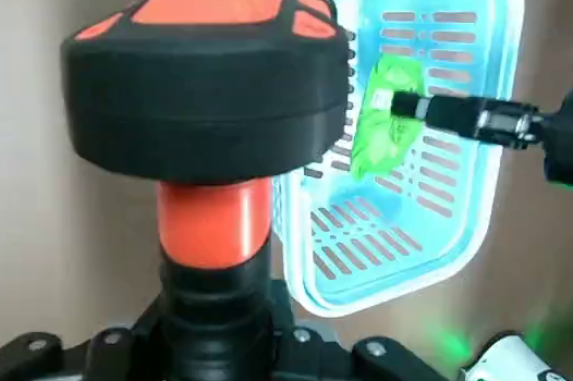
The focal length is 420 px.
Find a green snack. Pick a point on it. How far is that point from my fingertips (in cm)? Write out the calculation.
Where the fingertips would meet: pixel (226, 301), depth ≈ 15.6 cm
Green snack: pixel (383, 138), depth ≈ 42.2 cm
Ahead = object depth - fingertip depth = 42.2 - 15.6 = 26.6 cm
Right of the fingertips ≈ 14.3 cm
Down from the fingertips ≈ -7.6 cm
Straight-line distance = sqrt(ahead^2 + right^2 + down^2) = sqrt(26.6^2 + 14.3^2 + (-7.6)^2) = 31.1 cm
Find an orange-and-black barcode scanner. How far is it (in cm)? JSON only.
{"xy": [207, 89], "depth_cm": 7.7}
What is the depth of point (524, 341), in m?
0.921
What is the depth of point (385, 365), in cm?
9.5
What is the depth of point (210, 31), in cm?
8.2
